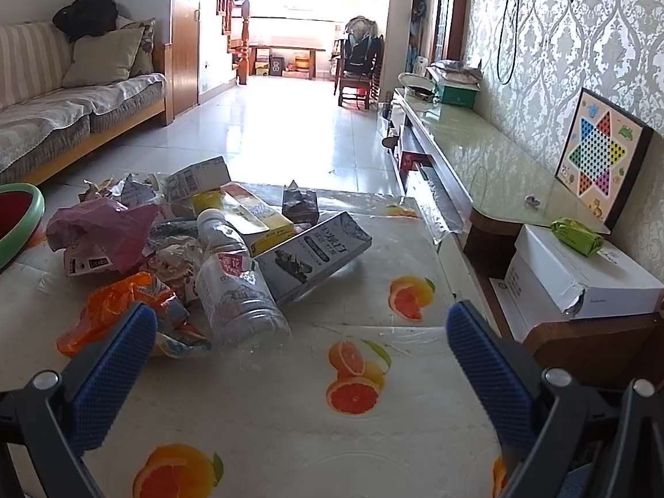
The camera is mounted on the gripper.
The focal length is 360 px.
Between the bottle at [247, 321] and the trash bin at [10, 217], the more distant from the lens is the trash bin.
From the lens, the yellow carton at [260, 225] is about 39 cm away.
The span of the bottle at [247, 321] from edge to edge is 5 cm.
